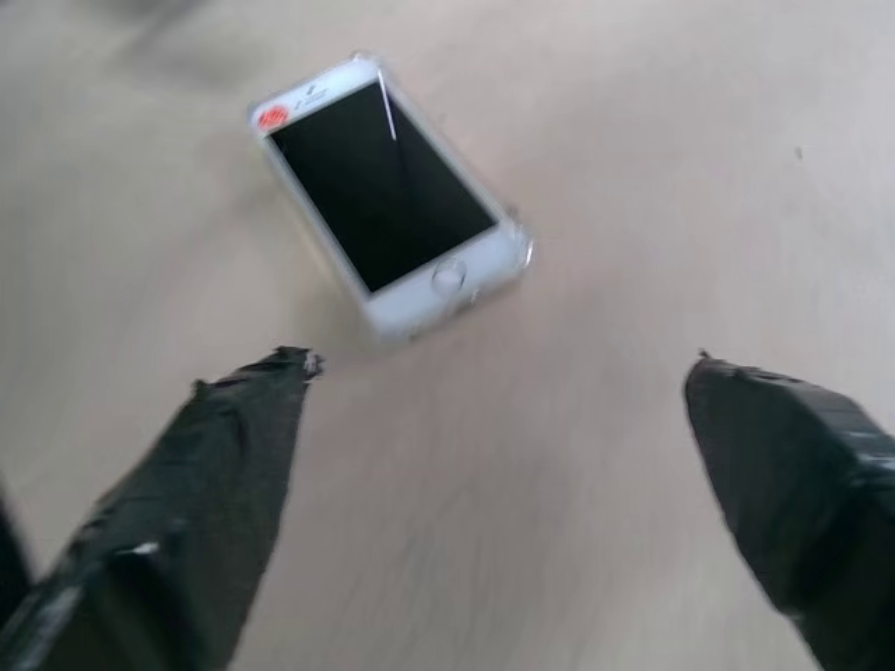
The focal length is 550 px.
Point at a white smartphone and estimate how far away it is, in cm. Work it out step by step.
Pixel: (417, 236)
Edges: (318, 232), (451, 152)
Size in pixels = sqrt((451 - 318)^2 + (232 - 152)^2) = 155 px
Real size ≈ 5.8 cm
Distance from the camera = focal length * real size / size in pixels = 550 * 5.8 / 155 = 20.6 cm
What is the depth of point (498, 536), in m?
0.151
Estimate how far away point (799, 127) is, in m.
0.195
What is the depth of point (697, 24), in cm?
22.3
